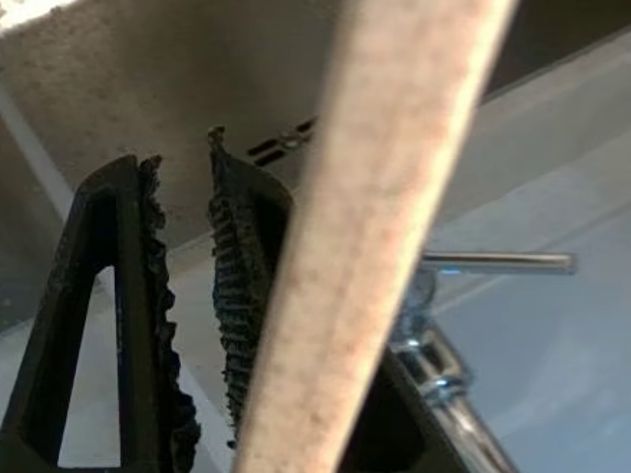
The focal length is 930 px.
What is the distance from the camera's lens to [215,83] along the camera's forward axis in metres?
0.557

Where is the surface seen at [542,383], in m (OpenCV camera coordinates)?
(0.125, 0.085, 0.581)

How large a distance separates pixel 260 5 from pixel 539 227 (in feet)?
0.731

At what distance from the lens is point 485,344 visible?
58.9 centimetres

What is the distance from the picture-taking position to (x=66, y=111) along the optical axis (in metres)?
0.544

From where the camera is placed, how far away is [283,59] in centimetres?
56.5

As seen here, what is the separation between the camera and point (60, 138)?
1.756 ft

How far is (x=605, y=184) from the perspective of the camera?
0.636 meters

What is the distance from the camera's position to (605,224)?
24.81 inches

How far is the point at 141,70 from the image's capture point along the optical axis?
55.9 centimetres

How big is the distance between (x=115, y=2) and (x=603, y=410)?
0.379m

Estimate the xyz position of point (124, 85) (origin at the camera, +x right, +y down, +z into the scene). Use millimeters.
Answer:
(-118, -93, 554)

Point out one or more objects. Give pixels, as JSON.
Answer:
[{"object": "board", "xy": [395, 129]}]
